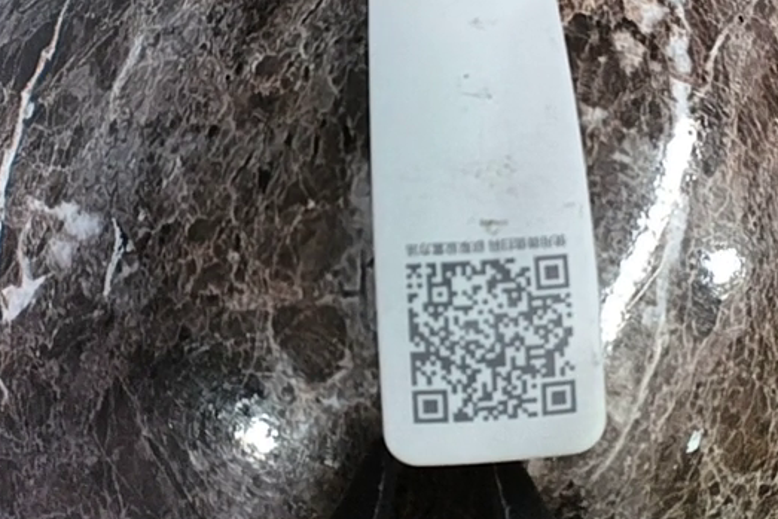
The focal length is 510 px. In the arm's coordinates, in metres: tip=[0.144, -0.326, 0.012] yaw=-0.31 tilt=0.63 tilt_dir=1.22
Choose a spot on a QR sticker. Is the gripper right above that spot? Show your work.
QR sticker: pixel (490, 333)
Going straight down, the gripper lands at: (440, 451)
Offset right in the picture ≈ 0.007 m
Offset up in the picture ≈ 0.027 m
Picture right, in the arm's axes = (cos(yaw), sin(yaw)) = (cos(-0.31), sin(-0.31)) = (0.952, -0.305)
Picture up, in the arm's axes = (-sin(yaw), cos(yaw)) = (0.305, 0.952)
Move = offset right × picture right + offset up × picture up = 0.007 × (0.952, -0.305) + 0.027 × (0.305, 0.952) = (0.015, 0.024) m
New position = tip + move = (0.144, -0.326) + (0.015, 0.024) = (0.159, -0.302) m
Distance to move = √(0.015² + 0.024²) = 0.028 m
Lined up (within 0.02 m)? 0.028 ≥ 0.02, so no
